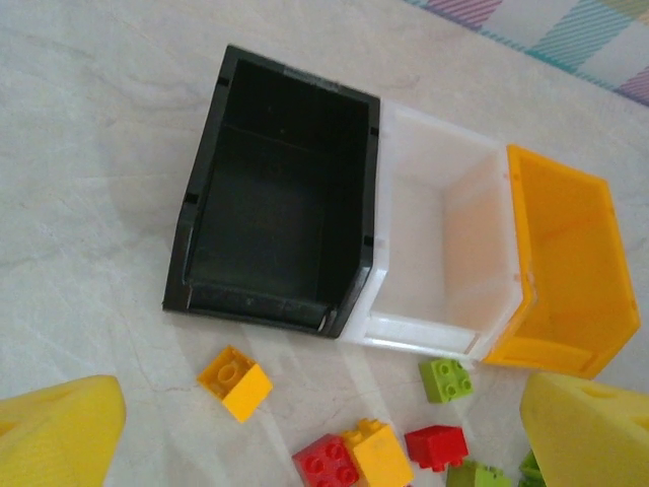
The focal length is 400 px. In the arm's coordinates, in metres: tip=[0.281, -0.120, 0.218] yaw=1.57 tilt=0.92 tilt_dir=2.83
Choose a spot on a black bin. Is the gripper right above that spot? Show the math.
Black bin: pixel (269, 305)
Spot straight below the gripper: (209, 409)
Gap right in the picture ≈ 0.028 m
Gap up in the picture ≈ 0.063 m
Picture right, in the arm's axes = (cos(yaw), sin(yaw)) = (cos(1.57), sin(1.57)) = (0.001, 1.000)
Picture up, in the arm's axes = (-sin(yaw), cos(yaw)) = (-1.000, 0.001)
Move = gap right × picture right + gap up × picture up = 0.028 × (0.001, 1.000) + 0.063 × (-1.000, 0.001) = (-0.063, 0.028) m
Target = tip + move = (0.281, -0.120) + (-0.063, 0.028) = (0.218, -0.092) m
Length of the move = √((-0.063)² + 0.028²) = 0.069 m
Lined up (within 0.02 m)? 0.069 ≥ 0.02, so no
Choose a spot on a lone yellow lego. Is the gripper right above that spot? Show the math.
Lone yellow lego: pixel (235, 381)
Spot straight below the gripper: (209, 409)
Gap right in the picture ≈ 0.013 m
Gap up in the picture ≈ 0.017 m
Picture right, in the arm's axes = (cos(yaw), sin(yaw)) = (cos(1.57), sin(1.57)) = (0.001, 1.000)
Picture up, in the arm's axes = (-sin(yaw), cos(yaw)) = (-1.000, 0.001)
Move = gap right × picture right + gap up × picture up = 0.013 × (0.001, 1.000) + 0.017 × (-1.000, 0.001) = (-0.017, 0.013) m
Target = tip + move = (0.281, -0.120) + (-0.017, 0.013) = (0.264, -0.107) m
Length of the move = √((-0.017)² + 0.013²) = 0.021 m
Lined up (within 0.02 m)? 0.021 ≥ 0.02, so no
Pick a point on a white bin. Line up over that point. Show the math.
White bin: pixel (421, 336)
Spot straight below the gripper: (209, 409)
Gap right in the picture ≈ 0.143 m
Gap up in the picture ≈ 0.049 m
Picture right, in the arm's axes = (cos(yaw), sin(yaw)) = (cos(1.57), sin(1.57)) = (0.001, 1.000)
Picture up, in the arm's axes = (-sin(yaw), cos(yaw)) = (-1.000, 0.001)
Move = gap right × picture right + gap up × picture up = 0.143 × (0.001, 1.000) + 0.049 × (-1.000, 0.001) = (-0.049, 0.143) m
Target = tip + move = (0.281, -0.120) + (-0.049, 0.143) = (0.232, 0.023) m
Length of the move = √((-0.049)² + 0.143²) = 0.151 m
Lined up already (within 0.02 m)? 0.151 ≥ 0.02, so no
